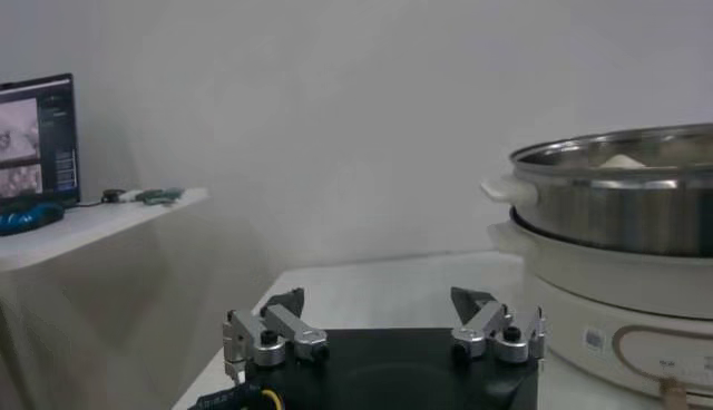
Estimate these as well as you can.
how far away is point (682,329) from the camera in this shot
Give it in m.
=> I'd estimate 0.302 metres.
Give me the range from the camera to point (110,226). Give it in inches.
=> It's about 18.3 inches away.
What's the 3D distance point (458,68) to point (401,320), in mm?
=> 456 millimetres or so.
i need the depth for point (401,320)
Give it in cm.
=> 53.2 centimetres.
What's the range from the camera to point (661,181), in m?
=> 0.279 metres, roughly.
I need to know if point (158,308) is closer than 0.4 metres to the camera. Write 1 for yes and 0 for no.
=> 0
